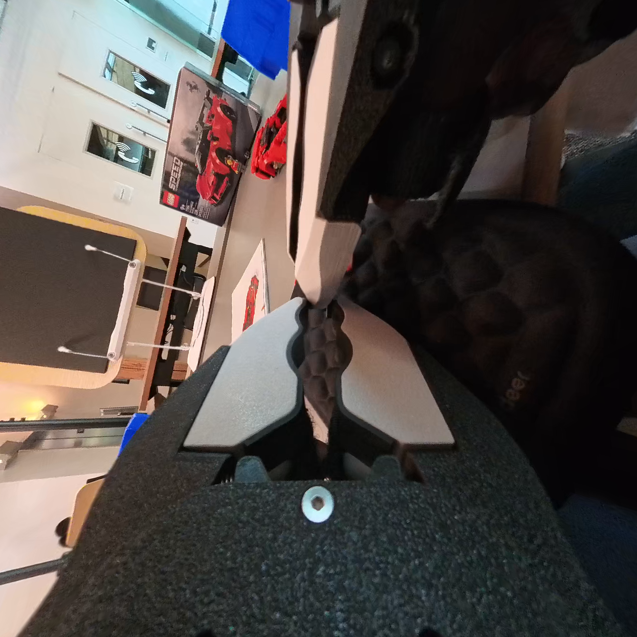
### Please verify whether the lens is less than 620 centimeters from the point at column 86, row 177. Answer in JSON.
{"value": true}

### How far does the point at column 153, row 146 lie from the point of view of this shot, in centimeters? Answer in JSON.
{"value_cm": 412}

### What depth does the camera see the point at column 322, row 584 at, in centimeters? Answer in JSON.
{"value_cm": 4}

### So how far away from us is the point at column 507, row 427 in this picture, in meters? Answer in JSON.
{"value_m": 0.08}

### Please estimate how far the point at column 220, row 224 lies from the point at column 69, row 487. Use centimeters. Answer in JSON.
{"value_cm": 503}

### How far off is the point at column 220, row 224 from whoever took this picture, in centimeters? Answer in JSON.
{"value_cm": 67}

